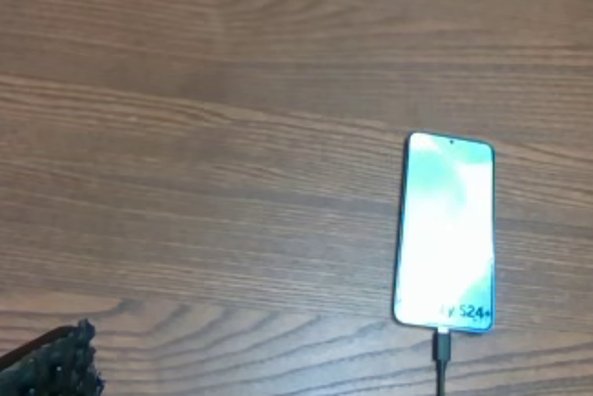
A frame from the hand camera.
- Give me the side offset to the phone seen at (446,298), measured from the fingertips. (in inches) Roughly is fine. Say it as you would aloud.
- Two inches right.
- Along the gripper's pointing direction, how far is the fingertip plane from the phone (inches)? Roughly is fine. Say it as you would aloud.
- Eleven inches.
